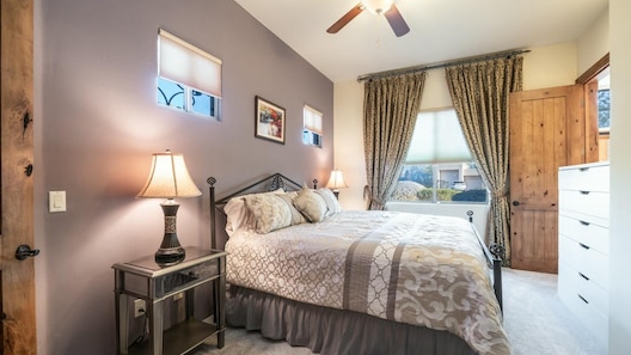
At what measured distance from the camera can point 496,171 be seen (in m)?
3.39

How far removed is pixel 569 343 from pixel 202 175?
3.20 metres

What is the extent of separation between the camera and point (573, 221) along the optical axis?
2.06 m

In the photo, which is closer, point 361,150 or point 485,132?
point 485,132

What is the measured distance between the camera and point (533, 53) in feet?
10.8

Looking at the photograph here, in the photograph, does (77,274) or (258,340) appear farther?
(258,340)

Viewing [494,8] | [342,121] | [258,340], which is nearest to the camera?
[258,340]

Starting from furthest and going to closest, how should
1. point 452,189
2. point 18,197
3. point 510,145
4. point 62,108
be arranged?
point 452,189 > point 510,145 > point 62,108 > point 18,197

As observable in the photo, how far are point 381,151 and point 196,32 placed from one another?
3.00 metres

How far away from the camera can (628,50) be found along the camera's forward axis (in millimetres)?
1234

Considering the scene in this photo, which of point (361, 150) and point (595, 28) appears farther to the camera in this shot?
point (361, 150)

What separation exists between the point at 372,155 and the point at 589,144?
9.36ft

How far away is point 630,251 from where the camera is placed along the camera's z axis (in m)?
1.16

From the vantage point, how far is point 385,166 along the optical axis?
13.9 feet

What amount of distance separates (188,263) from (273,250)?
0.56 metres

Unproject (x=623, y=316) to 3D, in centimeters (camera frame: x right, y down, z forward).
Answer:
(170, 77, 119)

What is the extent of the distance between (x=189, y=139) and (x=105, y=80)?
62cm

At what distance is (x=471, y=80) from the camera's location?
358 cm

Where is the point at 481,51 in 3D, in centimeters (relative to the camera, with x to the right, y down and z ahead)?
(239, -178, 347)

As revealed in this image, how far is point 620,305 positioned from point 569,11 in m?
3.05

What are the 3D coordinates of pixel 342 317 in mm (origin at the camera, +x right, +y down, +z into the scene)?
(199, 954, 1663)

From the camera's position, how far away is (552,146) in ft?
10.00

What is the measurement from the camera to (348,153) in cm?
466
